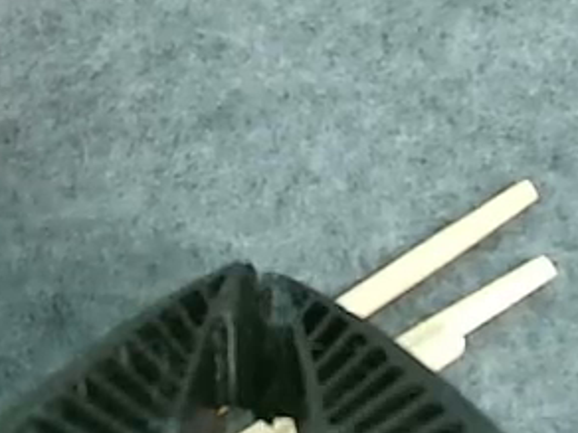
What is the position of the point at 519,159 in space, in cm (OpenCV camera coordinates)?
(4.5, -1.1, 17.4)

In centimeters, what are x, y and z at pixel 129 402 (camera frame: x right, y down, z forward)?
(-1.7, 2.0, 10.0)

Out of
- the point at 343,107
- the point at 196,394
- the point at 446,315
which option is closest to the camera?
the point at 196,394

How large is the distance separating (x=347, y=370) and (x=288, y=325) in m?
0.012

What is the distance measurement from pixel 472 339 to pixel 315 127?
5.2cm

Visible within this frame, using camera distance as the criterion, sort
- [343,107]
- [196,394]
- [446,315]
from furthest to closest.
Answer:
[343,107] > [446,315] > [196,394]

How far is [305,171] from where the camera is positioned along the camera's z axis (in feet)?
0.589

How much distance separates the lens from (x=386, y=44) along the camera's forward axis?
18.6cm

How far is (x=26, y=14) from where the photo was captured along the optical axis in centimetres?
20.3

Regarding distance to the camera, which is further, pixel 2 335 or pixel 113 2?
pixel 113 2

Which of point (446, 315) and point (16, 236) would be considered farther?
point (16, 236)

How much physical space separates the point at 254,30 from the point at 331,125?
1.15 inches

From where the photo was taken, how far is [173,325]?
4.52 inches

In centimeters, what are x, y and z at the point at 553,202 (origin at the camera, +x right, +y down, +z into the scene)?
(5.1, -0.3, 17.0)

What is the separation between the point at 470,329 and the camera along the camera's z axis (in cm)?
16.1

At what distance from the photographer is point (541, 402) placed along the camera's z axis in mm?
160

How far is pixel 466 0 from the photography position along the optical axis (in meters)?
0.187

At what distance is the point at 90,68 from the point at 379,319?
84 mm

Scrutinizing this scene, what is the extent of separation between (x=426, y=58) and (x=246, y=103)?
0.128 feet

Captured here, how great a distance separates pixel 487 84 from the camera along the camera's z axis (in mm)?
180

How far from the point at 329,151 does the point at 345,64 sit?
0.066ft

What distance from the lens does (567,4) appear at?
0.600 feet
